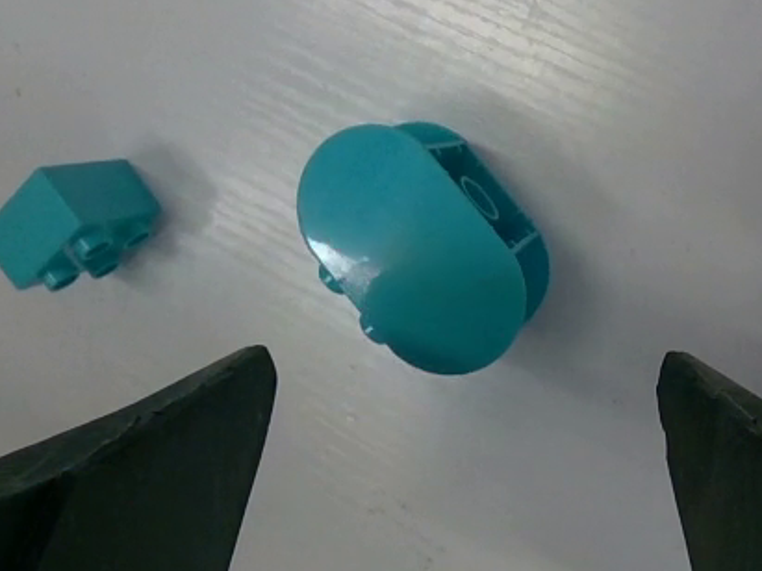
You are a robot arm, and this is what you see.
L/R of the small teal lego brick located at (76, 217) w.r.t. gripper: Left
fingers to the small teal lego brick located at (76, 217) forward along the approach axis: 4.9 centimeters
